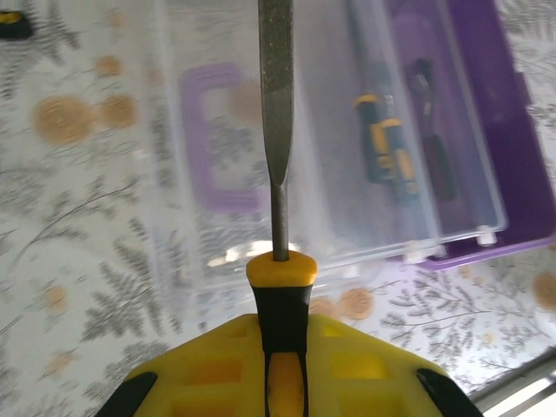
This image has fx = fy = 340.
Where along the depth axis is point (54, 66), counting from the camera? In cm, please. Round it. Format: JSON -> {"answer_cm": 26}
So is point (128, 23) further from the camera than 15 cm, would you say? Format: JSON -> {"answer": true}
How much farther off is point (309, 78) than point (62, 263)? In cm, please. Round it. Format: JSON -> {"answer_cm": 8}
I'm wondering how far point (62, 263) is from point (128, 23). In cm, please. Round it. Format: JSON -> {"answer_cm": 20}
